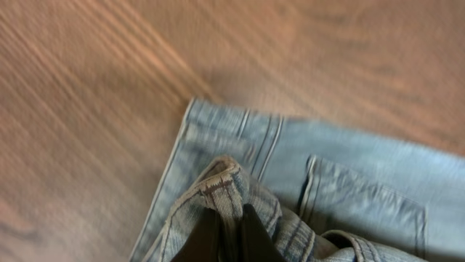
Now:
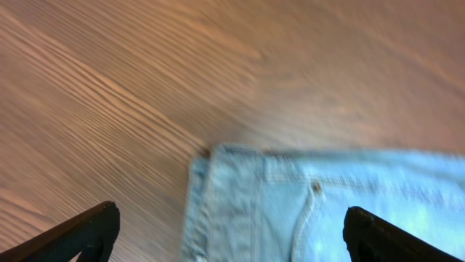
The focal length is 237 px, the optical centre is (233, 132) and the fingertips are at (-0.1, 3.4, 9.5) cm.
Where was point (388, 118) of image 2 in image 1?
[452, 110]
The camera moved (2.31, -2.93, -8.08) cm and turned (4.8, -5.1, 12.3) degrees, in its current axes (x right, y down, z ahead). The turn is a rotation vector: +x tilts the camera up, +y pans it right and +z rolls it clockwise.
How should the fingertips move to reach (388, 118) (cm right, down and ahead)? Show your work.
Same point in image 1: (452, 110)
Lens distortion: small
With the camera's turn undone = (452, 110) rotated by (-4.8, 5.1, -12.3) degrees = (482, 77)
Parallax in x = 482 - 388 = 94 px
Pixels from centre = 482 - 233 = 249 px
Depth = (focal length · move right - pixels from centre · move ahead) / parallax = (237 · 2.31 - 249 · (-8.08)) / 94 = (547.47 - (-2011.92)) / 94 = 2559.39 / 94 = 27.2 cm
Right of the camera ≈ 18.0 cm
Down from the camera ≈ -1.6 cm
From the fingertips = (right, down, depth) - fingertips = (18.0, -1.6, 27.2) - (-0.1, 3.4, 9.5) = (18.1, -5.0, 17.7) cm
Between the fingers? no
